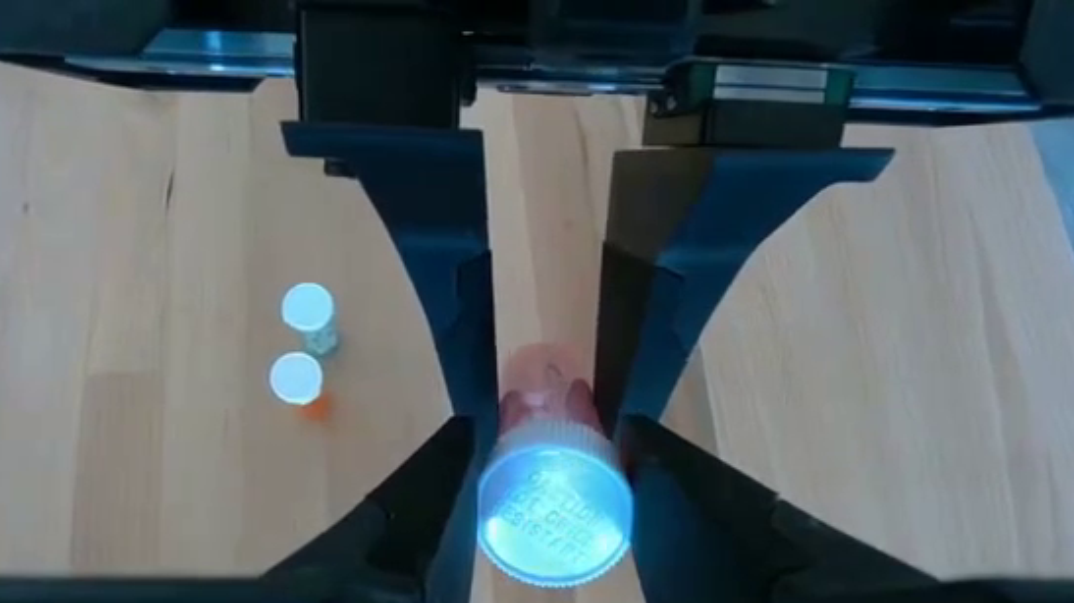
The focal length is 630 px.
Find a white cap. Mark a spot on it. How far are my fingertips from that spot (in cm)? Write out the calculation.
Where the fingertips would meet: at (540, 457), depth ≈ 10.9 cm
White cap: at (295, 376), depth ≈ 33.1 cm
Ahead = object depth - fingertip depth = 33.1 - 10.9 = 22.2 cm
Right of the fingertips ≈ -10.7 cm
Down from the fingertips ≈ -0.5 cm
Total distance = √(ahead² + right² + down²) = √(22.2² + (-10.7)² + (-0.5)²) = 24.6 cm
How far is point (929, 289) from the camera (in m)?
0.288
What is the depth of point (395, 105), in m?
0.088
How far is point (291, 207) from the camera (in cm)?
42.7
